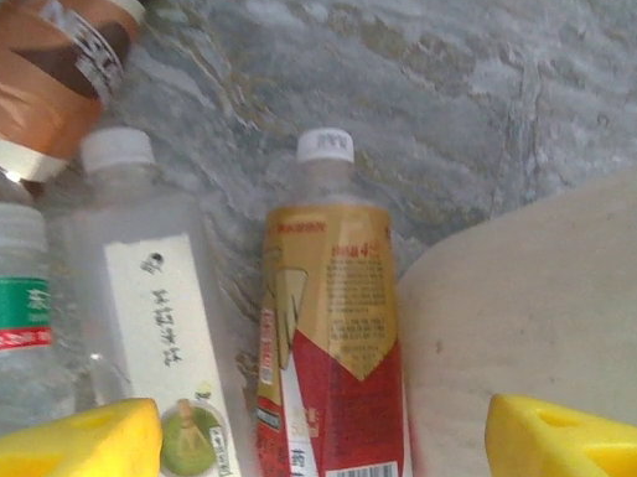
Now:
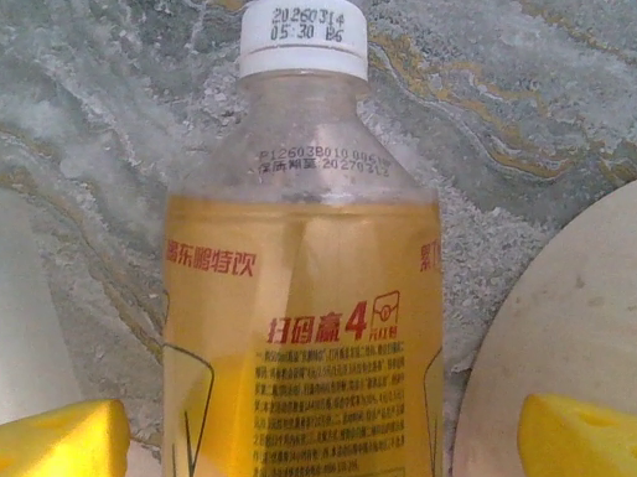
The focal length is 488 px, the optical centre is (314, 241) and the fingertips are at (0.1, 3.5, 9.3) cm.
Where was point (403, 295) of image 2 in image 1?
[380, 242]
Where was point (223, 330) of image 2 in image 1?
[311, 255]
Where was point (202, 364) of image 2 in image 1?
[301, 271]
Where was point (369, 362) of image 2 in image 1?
[369, 267]
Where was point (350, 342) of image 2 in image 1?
[362, 257]
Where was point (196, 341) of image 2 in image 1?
[297, 262]
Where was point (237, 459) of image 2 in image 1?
[320, 306]
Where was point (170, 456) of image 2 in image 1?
[282, 318]
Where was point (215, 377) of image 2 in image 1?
[308, 274]
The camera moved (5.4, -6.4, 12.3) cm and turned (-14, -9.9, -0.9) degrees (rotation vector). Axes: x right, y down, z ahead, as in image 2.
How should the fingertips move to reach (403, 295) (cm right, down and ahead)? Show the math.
In image 1: (380, 242)
Lens distortion: small
Corrected for the turn = (380, 242) rotated by (14, 9.9, 0.9) degrees = (474, 119)
Parallax in y = 119 − 295 = -176 px
Pixels from centre = 119 − 241 = -122 px
Depth = (focal length × move down − pixels from centre × move ahead) / parallax = (488 × (-6.4) − (-122) × 12.3) / (-176) = (-3123.2 − (-1500.6)) / (-176) = -1622.6 / (-176) = 9.2 cm
Right of the camera = (x − centre x) × depth / focal length = (403 − 314) × 9.2 / 488 = 1.7 cm
Down from the camera = (y − centre y) × depth / focal length = (295 − 241) × 9.2 / 488 = 1.0 cm
From the fingertips = (right, down, depth) − fingertips = (1.7, 1.0, 9.2) − (0.1, 3.5, 9.3) = (1.6, -2.5, -0.1) cm
Between the fingers? no
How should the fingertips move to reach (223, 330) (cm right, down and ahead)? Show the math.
In image 1: (311, 255)
Lens distortion: small
Corrected for the turn = (311, 255) rotated by (14, 9.9, 0.9) degrees = (398, 134)
Parallax in y = 134 − 330 = -196 px
Pixels from centre = 134 − 241 = -107 px
Depth = (focal length × move down − pixels from centre × move ahead) / parallax = (488 × (-6.4) − (-107) × 12.3) / (-196) = (-3123.2 − (-1316.1)) / (-196) = -1807.1 / (-196) = 9.2 cm
Right of the camera = (x − centre x) × depth / focal length = (223 − 314) × 9.2 / 488 = -1.7 cm
Down from the camera = (y − centre y) × depth / focal length = (330 − 241) × 9.2 / 488 = 1.7 cm
From the fingertips = (right, down, depth) − fingertips = (-1.7, 1.7, 9.2) − (0.1, 3.5, 9.3) = (-1.8, -1.8, -0.1) cm
Between the fingers? maybe
